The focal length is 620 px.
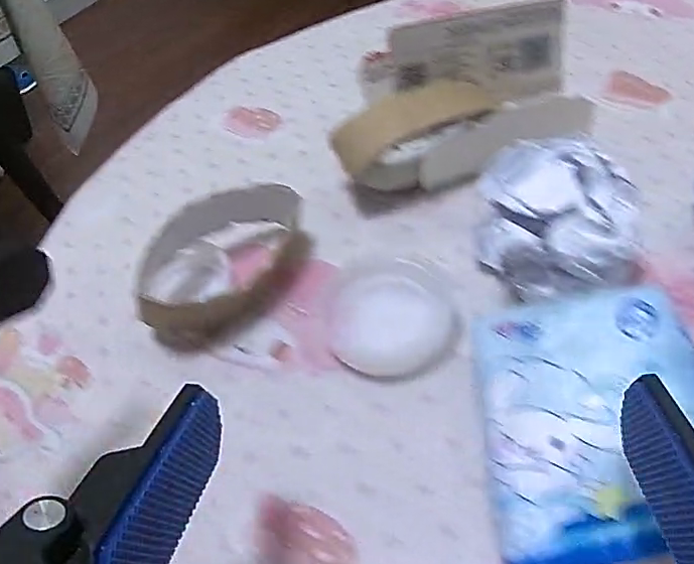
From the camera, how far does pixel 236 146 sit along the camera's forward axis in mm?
257

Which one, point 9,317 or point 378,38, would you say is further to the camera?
point 378,38

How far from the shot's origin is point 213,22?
156.7cm

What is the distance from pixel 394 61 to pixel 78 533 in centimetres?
18.6

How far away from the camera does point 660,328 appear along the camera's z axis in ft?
0.478

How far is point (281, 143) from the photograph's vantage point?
25.5 centimetres

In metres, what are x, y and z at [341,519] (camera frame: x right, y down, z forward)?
(-0.002, 0.060, 0.149)

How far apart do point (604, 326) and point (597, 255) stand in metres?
0.020

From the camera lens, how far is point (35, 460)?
0.168 metres

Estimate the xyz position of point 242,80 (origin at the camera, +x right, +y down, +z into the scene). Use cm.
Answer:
(-5.4, -9.9, 29.3)

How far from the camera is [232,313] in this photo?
0.196m

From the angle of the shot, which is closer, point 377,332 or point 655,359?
point 655,359

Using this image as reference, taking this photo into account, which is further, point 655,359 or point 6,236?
point 6,236

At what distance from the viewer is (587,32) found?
0.940 feet

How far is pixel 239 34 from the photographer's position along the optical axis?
148.6 cm

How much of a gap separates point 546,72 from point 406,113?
0.234 feet

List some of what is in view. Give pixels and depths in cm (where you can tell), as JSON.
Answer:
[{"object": "printed card", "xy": [482, 47], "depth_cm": 21.7}, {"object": "cardboard tape ring", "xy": [222, 268]}, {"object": "blue-and-white tissue pack", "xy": [573, 424], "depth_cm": 13.8}, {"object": "small white lid", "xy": [397, 323], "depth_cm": 18.6}]

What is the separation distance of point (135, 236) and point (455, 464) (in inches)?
5.78
